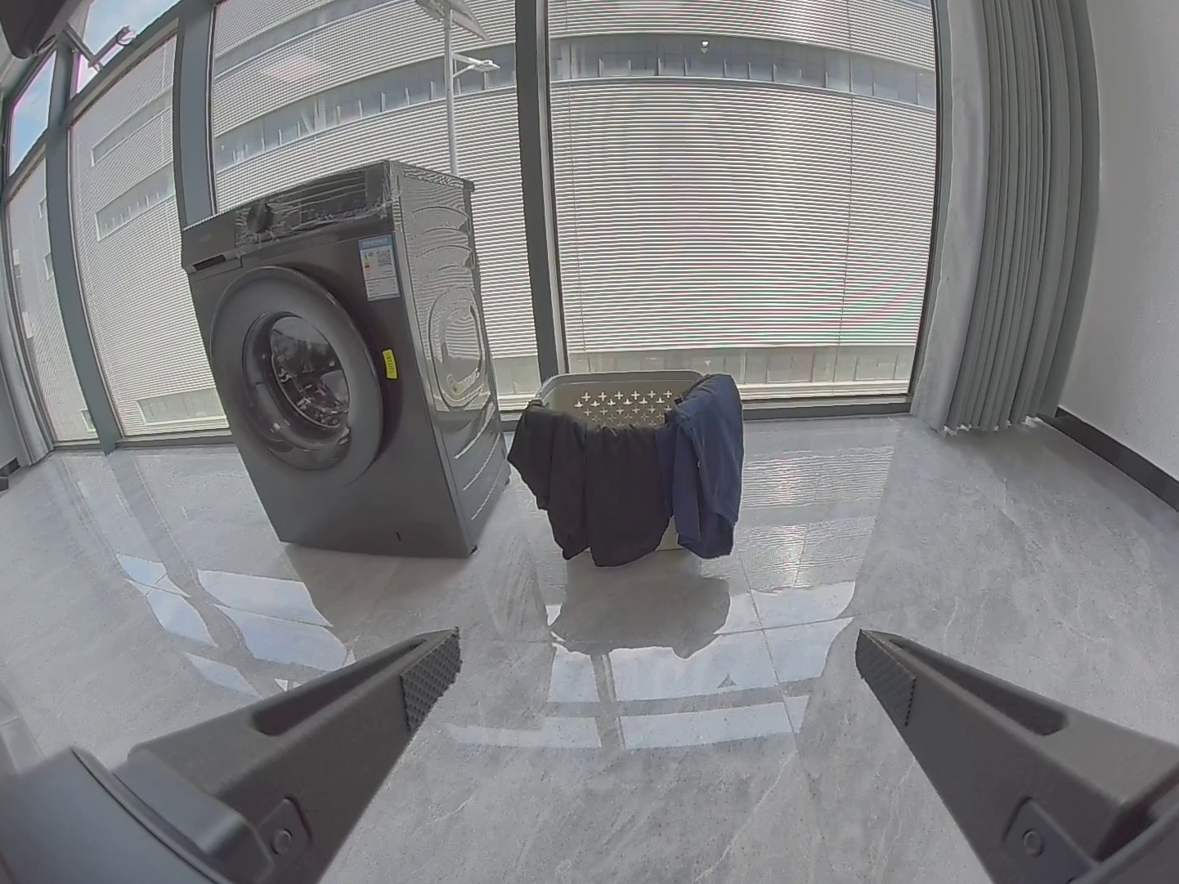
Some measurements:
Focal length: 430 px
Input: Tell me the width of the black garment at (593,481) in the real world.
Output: About 11.4 inches.
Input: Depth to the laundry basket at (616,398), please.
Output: About 41.2 inches.
